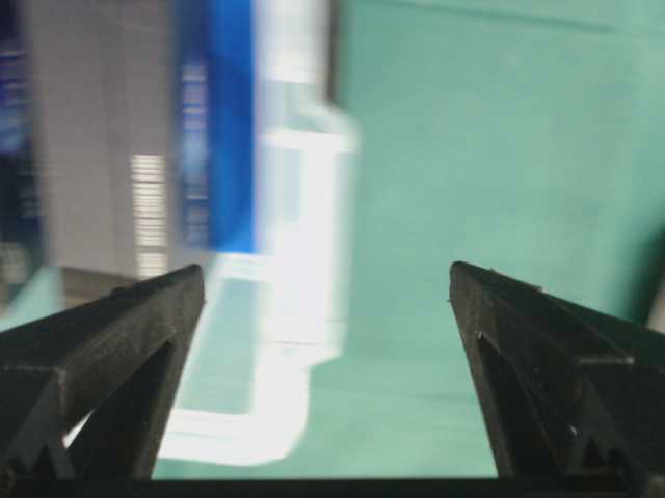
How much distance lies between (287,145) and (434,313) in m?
0.24

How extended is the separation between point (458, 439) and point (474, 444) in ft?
0.04

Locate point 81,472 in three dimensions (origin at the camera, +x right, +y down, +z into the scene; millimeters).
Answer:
(-42, 37, 115)

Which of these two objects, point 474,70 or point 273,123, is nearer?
point 273,123

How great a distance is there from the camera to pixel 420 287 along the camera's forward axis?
0.41 m

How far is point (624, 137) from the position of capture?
366 mm

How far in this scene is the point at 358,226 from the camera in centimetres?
39.4

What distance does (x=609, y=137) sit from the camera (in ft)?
1.20

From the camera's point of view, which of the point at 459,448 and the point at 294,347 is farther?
the point at 459,448

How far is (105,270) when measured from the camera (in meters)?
0.28

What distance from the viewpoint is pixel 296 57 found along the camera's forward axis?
0.651 ft

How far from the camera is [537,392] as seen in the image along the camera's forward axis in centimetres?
10.7

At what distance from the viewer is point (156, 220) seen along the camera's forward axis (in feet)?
0.88

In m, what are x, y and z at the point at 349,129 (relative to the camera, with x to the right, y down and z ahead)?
(0.011, -0.071, 0.369)

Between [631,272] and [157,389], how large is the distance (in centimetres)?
34.3

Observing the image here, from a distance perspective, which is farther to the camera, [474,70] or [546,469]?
[474,70]

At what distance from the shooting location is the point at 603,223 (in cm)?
38.7

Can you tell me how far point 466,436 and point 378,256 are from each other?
148 millimetres

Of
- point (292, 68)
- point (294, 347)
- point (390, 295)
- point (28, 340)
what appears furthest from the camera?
point (390, 295)

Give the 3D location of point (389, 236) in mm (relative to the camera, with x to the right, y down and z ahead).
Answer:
(35, -13, 396)

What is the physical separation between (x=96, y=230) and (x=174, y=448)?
9.2 cm

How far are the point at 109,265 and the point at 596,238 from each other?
27.1cm

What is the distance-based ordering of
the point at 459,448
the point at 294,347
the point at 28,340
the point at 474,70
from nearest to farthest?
the point at 28,340 → the point at 294,347 → the point at 474,70 → the point at 459,448
